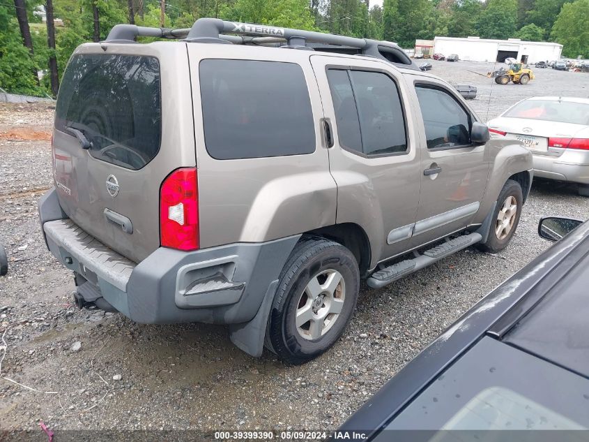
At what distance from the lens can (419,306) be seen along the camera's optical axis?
12.5ft

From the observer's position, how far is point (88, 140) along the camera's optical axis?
9.03 ft

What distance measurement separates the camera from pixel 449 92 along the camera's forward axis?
12.9ft

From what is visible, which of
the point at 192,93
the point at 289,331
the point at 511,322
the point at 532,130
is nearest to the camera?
the point at 511,322

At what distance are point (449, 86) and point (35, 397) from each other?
3844 millimetres

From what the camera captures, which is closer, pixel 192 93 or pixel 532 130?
pixel 192 93

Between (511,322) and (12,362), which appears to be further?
(12,362)

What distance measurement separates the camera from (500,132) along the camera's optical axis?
7.28 m

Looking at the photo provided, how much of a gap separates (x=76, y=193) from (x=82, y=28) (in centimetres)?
3021

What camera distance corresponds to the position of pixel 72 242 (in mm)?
2879

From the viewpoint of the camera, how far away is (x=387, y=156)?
3197mm

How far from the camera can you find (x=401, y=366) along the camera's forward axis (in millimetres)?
3041

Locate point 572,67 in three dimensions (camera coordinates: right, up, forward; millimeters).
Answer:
(41532, 22900, 67125)

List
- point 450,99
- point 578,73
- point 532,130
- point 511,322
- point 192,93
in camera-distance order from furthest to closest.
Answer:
1. point 578,73
2. point 532,130
3. point 450,99
4. point 192,93
5. point 511,322

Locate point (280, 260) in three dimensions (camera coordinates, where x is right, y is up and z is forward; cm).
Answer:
(-8, -22, 258)

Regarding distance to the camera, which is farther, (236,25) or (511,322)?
(236,25)

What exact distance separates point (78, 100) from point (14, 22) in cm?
2619

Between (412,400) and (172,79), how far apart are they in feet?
5.93

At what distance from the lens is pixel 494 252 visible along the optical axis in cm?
496

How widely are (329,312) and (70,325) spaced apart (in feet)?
6.32

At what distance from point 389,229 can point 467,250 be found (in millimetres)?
2167

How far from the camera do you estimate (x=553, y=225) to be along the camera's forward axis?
2.67 meters

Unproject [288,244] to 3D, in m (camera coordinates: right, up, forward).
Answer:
(-0.03, -0.13, 2.59)
